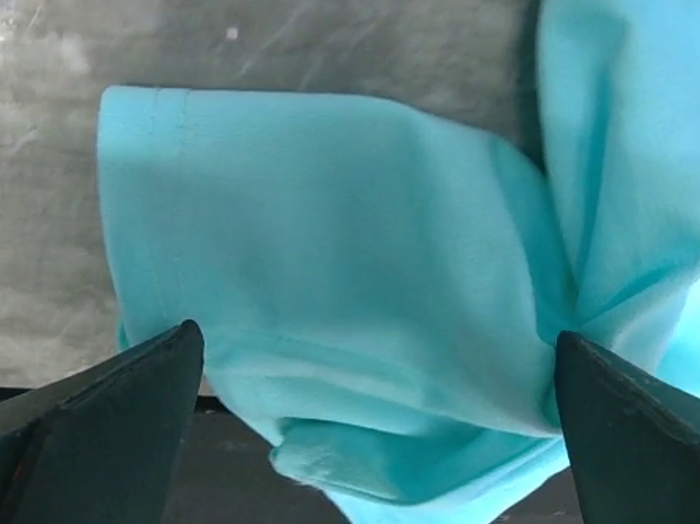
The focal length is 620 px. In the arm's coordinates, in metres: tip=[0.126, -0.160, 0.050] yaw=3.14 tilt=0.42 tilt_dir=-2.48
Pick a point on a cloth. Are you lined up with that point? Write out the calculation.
Cloth: at (379, 271)
Going straight down, the gripper lands at: (354, 294)
Error right in the image ≈ 0.008 m
Error up in the image ≈ 0.004 m
Image right, in the arm's axes = (cos(yaw), sin(yaw)) = (cos(3.14), sin(3.14)) = (-1.000, 0.002)
Image up, in the arm's axes = (-sin(yaw), cos(yaw)) = (-0.002, -1.000)
Move = error right × image right + error up × image up = 0.008 × (-1.000, 0.002) + 0.004 × (-0.002, -1.000) = (-0.008, -0.004) m
New position = tip + move = (0.126, -0.160) + (-0.008, -0.004) = (0.118, -0.164) m
Distance to move = √((-0.008)² + (-0.004)²) = 0.009 m
Lined up (within 0.02 m)? 0.009 < 0.02, so yes
